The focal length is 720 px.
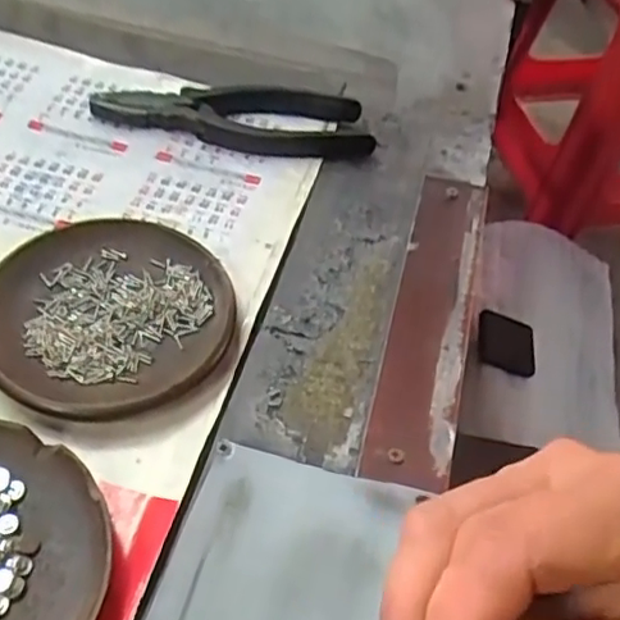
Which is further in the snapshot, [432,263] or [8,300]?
[432,263]

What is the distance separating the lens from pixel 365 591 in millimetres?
262

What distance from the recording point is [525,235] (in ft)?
4.021

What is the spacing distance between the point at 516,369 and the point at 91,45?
74.7cm

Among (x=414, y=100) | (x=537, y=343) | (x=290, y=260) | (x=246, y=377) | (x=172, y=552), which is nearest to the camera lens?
(x=172, y=552)

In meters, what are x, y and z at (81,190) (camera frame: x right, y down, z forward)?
(-0.127, -0.067, 0.401)

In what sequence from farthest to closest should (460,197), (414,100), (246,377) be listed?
(414,100), (460,197), (246,377)

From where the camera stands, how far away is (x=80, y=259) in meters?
0.354

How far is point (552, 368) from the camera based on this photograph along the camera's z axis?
1058 millimetres

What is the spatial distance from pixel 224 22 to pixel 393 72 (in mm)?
159

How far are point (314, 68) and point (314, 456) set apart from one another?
11.90 inches

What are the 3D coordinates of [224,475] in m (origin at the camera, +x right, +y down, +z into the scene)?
(-0.034, 0.067, 0.285)

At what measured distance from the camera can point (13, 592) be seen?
24.7 centimetres

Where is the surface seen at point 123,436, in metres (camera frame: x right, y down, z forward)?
(-0.079, 0.053, 0.299)

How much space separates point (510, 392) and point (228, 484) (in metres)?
0.805

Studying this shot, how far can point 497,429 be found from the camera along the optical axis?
100.5cm

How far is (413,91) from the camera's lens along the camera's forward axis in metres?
0.496

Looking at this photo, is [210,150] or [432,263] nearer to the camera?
[432,263]

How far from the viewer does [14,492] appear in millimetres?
268

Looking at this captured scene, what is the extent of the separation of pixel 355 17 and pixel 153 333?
31.2cm

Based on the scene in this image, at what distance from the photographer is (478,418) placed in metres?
0.998

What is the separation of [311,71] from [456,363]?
0.846ft

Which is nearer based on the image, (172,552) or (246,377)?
(172,552)
